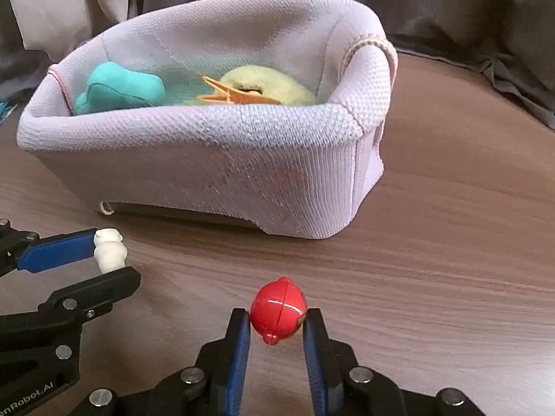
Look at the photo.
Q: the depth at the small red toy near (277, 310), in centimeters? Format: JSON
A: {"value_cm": 10.3}
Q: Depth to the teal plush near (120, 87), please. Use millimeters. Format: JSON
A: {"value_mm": 164}
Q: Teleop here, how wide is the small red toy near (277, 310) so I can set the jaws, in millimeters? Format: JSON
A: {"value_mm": 23}
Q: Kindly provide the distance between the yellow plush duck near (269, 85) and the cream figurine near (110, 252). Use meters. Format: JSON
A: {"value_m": 0.128}
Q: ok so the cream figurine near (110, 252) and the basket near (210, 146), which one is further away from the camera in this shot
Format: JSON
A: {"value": "cream figurine"}
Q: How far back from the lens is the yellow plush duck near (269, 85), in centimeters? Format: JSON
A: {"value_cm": 14.3}
